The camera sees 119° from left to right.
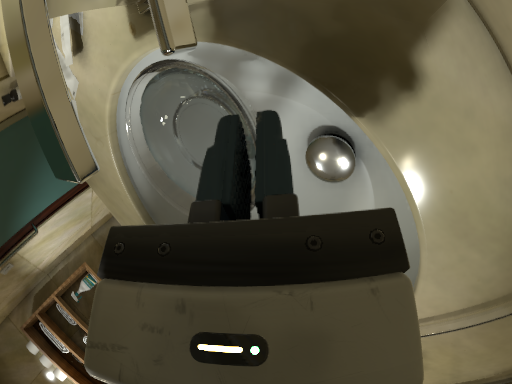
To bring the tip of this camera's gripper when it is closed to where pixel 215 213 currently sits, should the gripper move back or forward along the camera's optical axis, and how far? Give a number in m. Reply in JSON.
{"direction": "back", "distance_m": 0.049}

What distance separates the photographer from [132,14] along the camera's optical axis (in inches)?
6.39

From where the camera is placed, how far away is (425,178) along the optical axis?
13.4 cm

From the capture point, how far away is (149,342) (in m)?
0.052

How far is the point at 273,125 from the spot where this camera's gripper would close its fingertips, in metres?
0.026

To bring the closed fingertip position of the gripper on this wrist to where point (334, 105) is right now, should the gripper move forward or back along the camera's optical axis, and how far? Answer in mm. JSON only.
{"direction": "forward", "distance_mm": 128}

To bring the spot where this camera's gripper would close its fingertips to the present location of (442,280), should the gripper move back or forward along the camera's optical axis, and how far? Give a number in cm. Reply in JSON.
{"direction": "forward", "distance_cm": 3.7}

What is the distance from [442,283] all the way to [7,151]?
0.931m

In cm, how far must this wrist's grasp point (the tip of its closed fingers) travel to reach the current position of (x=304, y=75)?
5.5

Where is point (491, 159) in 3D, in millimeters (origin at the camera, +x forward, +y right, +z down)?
(102, 146, -20)

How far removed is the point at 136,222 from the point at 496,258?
1.593 feet

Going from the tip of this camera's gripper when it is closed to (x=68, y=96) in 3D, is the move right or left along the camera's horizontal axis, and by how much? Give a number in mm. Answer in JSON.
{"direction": "left", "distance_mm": 83}

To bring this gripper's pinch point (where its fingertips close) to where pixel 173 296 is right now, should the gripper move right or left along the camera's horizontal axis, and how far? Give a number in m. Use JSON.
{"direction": "left", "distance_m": 0.021}

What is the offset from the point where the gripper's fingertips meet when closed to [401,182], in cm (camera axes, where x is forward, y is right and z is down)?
(1.7, 9.9, 2.1)

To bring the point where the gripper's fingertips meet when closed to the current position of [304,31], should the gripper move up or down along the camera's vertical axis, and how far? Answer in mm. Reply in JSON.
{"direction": "up", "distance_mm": 67}

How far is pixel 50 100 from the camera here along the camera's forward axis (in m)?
0.075

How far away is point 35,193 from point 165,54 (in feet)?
3.488

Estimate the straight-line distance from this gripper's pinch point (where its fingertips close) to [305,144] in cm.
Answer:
20.2

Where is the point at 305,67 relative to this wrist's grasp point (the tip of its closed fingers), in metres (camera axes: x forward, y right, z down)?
(0.006, 0.031, -0.049)

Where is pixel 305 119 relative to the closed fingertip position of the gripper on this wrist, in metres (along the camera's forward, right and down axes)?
(0.165, 0.063, -0.063)
